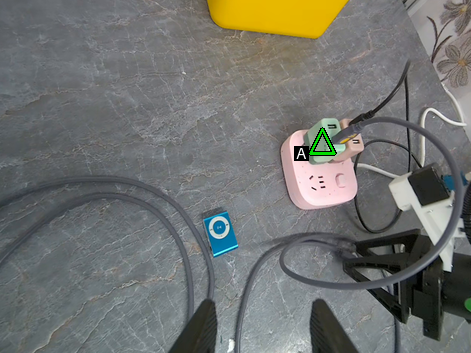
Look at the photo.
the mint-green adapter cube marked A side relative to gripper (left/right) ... right
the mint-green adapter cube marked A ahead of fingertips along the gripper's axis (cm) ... 21
